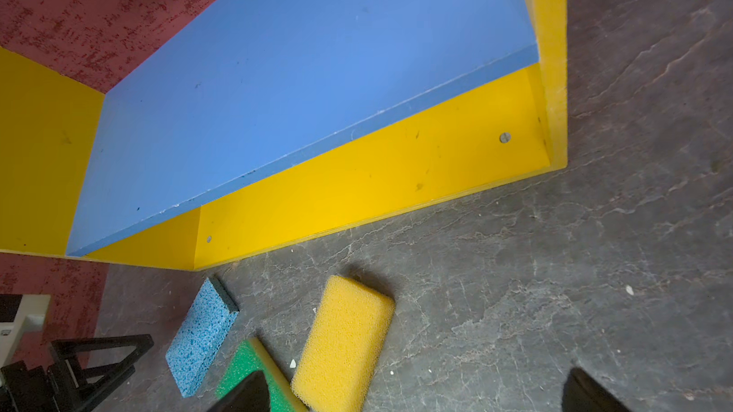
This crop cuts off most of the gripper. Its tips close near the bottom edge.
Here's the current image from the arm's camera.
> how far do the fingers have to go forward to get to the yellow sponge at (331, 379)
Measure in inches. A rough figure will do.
5 inches
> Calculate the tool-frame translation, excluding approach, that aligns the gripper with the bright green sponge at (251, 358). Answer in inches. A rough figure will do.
7 inches to the left, 8 inches down
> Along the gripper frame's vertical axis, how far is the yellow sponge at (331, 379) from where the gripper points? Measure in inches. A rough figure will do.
6 inches down
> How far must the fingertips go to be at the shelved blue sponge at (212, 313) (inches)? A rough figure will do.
16 inches
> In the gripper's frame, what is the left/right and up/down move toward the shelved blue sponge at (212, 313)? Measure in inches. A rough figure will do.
10 inches to the left, 8 inches down
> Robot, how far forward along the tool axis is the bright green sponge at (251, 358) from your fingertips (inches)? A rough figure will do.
7 inches
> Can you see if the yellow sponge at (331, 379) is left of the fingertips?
yes
